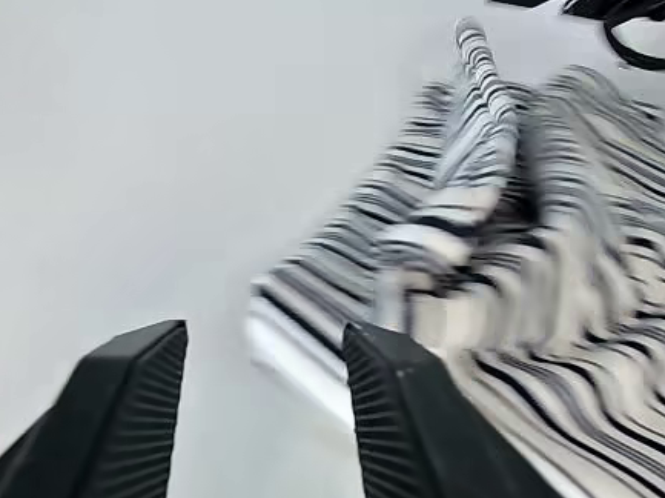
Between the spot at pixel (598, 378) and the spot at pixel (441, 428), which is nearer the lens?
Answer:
The spot at pixel (441, 428)
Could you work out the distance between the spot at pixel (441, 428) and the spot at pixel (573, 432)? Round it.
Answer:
5 inches
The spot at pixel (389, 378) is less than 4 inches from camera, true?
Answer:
Yes
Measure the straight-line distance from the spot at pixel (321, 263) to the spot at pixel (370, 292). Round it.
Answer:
1 inch
